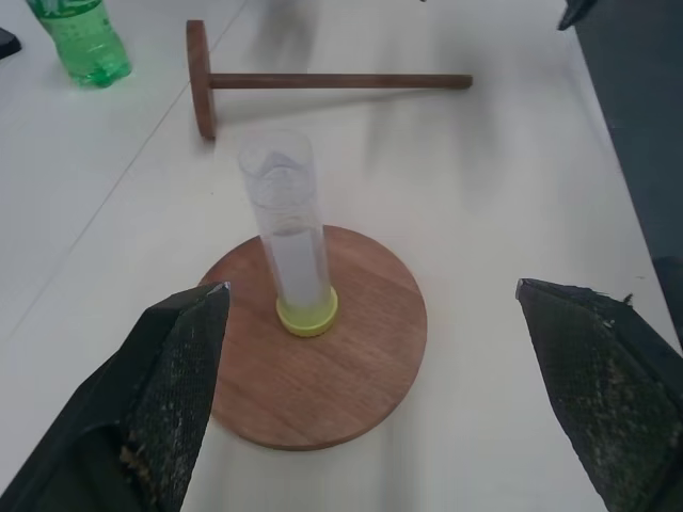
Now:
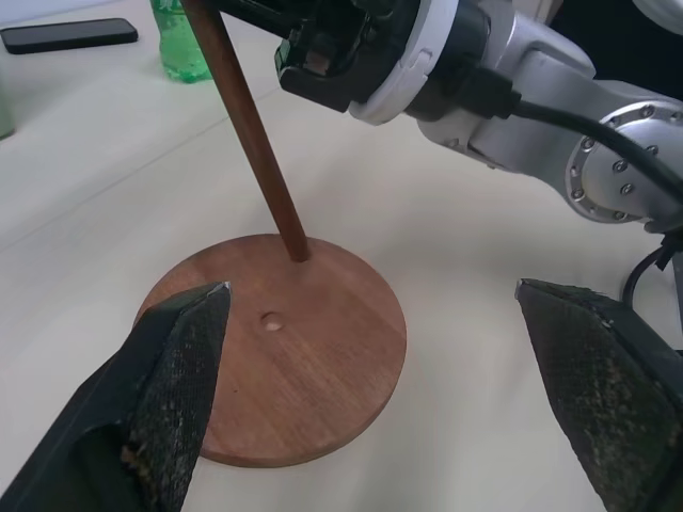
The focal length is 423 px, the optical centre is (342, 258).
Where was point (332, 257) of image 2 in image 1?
[330, 235]
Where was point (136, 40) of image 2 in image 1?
[19, 49]
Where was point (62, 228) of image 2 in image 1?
[59, 286]
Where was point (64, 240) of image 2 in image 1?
[68, 297]
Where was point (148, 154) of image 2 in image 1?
[103, 179]
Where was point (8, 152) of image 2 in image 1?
out of view
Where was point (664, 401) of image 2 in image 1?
on the gripper
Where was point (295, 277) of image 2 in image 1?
hidden
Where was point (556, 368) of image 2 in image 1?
on the gripper
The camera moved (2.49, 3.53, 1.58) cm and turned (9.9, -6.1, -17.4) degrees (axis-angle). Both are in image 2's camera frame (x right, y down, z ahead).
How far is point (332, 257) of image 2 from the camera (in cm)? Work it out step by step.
Same point in image 1: (330, 235)
Lens distortion: small
Corrected for the turn = (330, 235) rotated by (-9.9, 6.1, 17.4) degrees = (371, 312)
Parallax in y = 312 - 257 = 55 px
Pixels from centre = 312 - 258 = 54 px
Depth = (focal length · move down - pixels from centre · move ahead) / parallax = (423 · 3.53 - 54 · 1.58) / 55 = (1493.19 - 85.32) / 55 = 1407.87 / 55 = 25.6 cm
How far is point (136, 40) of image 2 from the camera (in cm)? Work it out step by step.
Same point in image 1: (19, 49)
Lens distortion: too large to triangulate
Depth by eye ≈ 53.6 cm
